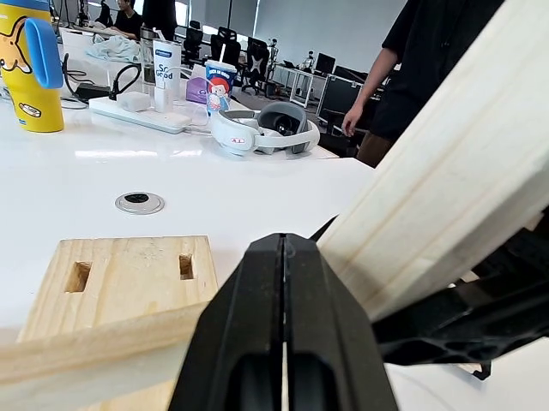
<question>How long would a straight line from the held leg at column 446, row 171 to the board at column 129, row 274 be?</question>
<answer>8.1 inches</answer>
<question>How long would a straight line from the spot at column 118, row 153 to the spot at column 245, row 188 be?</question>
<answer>7.8 inches</answer>
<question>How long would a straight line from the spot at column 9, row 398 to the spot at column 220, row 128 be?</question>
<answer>18.8 inches</answer>
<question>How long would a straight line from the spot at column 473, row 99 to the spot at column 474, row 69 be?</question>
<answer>0.4 inches</answer>
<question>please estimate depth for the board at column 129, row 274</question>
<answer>7.6 inches</answer>
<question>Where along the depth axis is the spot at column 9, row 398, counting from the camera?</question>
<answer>3.3 inches</answer>
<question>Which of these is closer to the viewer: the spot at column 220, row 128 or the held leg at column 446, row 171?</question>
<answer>the held leg at column 446, row 171</answer>
